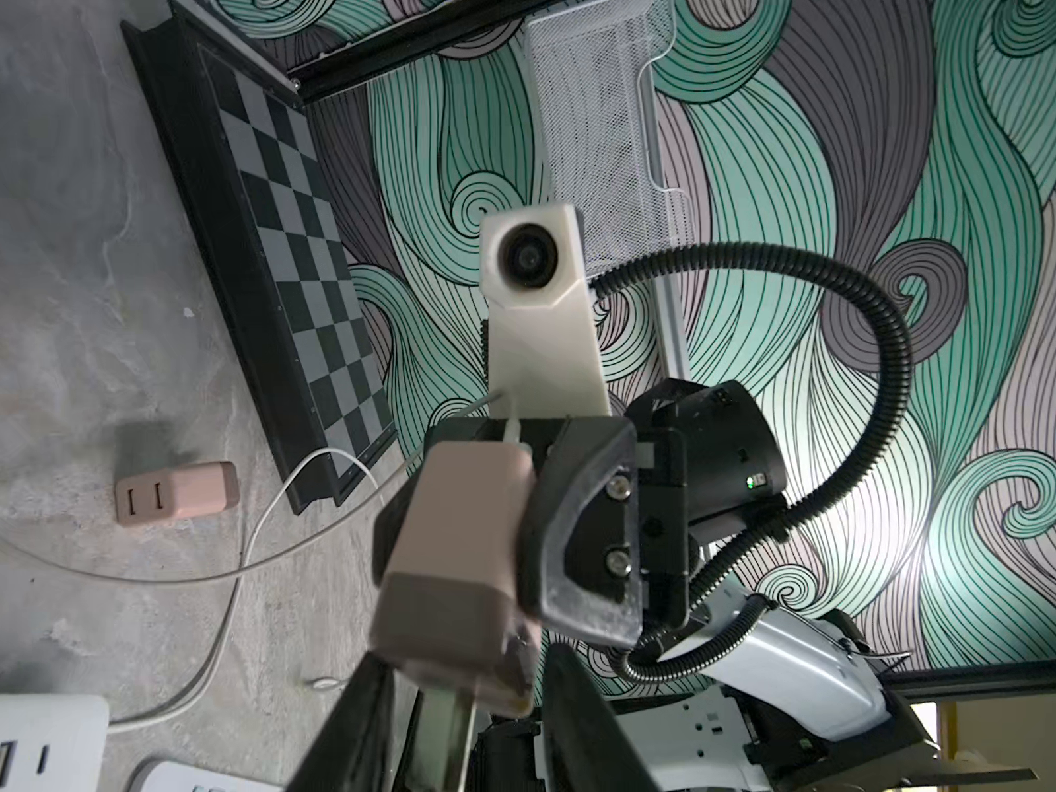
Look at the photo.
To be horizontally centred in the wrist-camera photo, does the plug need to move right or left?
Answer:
right
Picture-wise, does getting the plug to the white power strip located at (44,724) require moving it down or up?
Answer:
down
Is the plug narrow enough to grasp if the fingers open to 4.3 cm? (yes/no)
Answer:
yes
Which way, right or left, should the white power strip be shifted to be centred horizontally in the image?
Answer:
right
